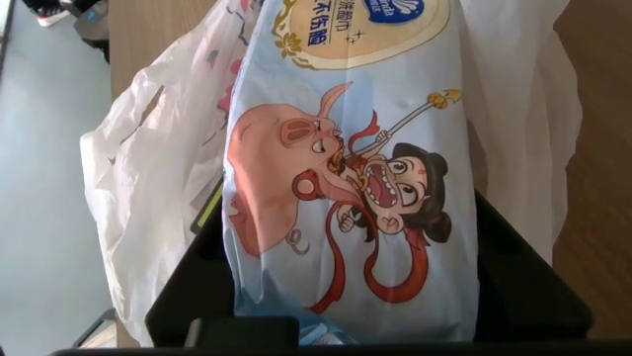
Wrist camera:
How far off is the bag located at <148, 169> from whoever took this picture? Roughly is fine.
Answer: 20 centimetres.
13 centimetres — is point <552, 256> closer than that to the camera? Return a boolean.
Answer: False
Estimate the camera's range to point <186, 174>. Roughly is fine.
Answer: 20 centimetres.
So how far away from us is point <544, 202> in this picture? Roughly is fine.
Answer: 18 centimetres.
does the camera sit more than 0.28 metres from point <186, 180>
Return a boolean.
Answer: False
